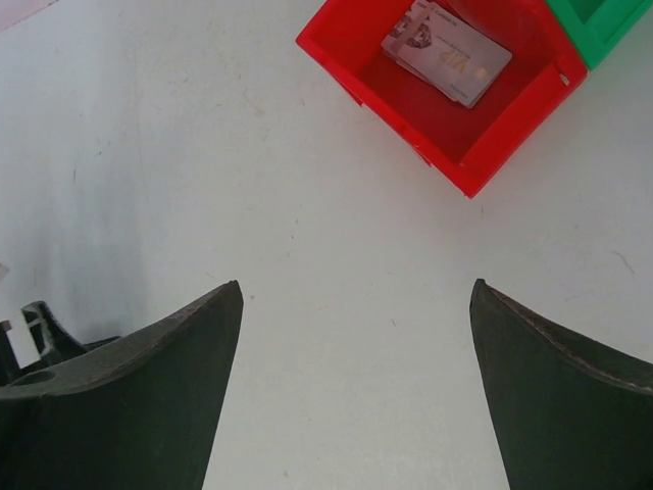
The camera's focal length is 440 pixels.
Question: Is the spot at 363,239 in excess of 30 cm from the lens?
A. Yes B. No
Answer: A

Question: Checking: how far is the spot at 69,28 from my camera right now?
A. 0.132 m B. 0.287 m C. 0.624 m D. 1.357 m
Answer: C

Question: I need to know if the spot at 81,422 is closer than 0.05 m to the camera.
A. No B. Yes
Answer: A

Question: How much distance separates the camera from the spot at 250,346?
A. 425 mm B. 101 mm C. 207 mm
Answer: A

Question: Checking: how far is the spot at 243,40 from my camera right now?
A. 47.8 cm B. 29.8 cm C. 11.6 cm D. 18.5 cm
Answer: A

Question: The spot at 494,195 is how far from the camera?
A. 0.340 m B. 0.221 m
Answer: A

